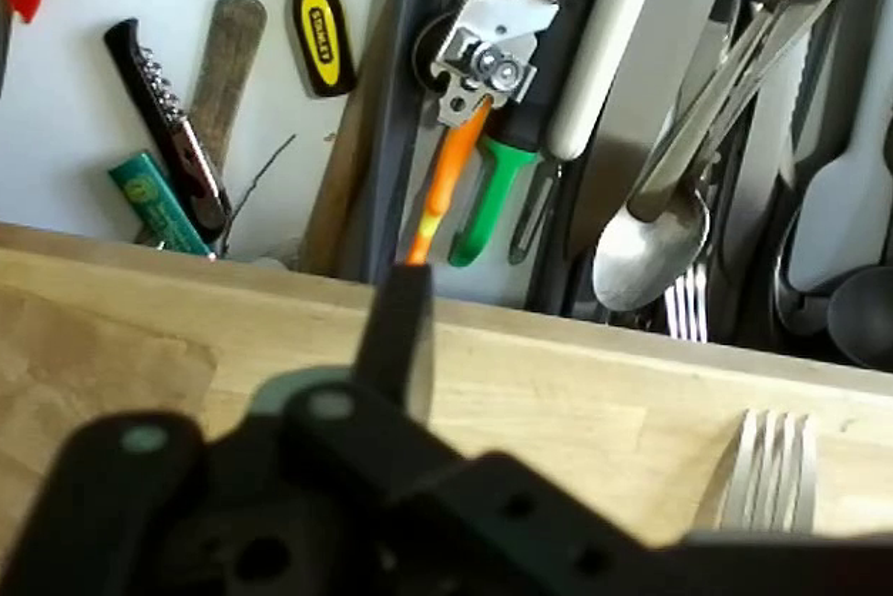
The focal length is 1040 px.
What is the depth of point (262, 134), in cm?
59.0
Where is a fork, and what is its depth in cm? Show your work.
Pixel: (768, 502)
Edge pixels: (734, 468), (814, 476)
Span in the image = √((814 - 734)² + (476 - 468)²) = 80 px
Real span ≈ 3.5 cm
Depth = focal length · real span / span in the image = 1040 · 3.5 / 80 = 45.5 cm
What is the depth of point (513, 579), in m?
0.082
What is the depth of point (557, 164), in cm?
58.3
